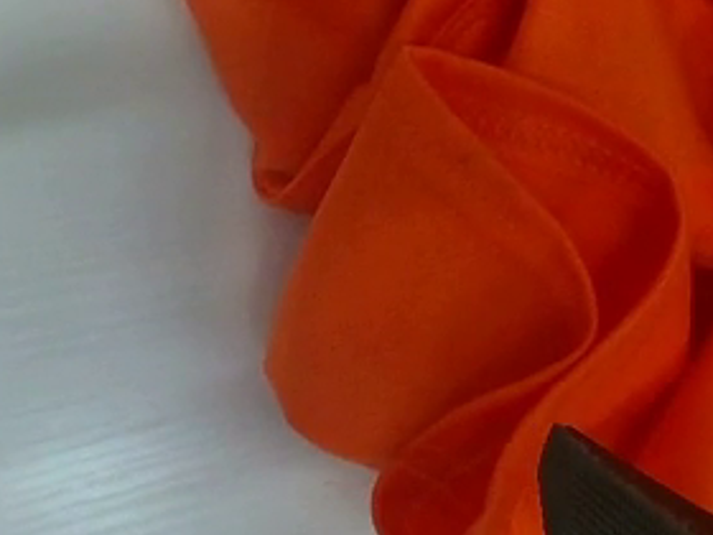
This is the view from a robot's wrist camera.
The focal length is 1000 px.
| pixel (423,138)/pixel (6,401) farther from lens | pixel (6,401) |
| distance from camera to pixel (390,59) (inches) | 7.9 |
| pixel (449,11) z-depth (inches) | 7.9 |
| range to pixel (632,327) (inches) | 8.0 |
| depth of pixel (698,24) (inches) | 8.6 |
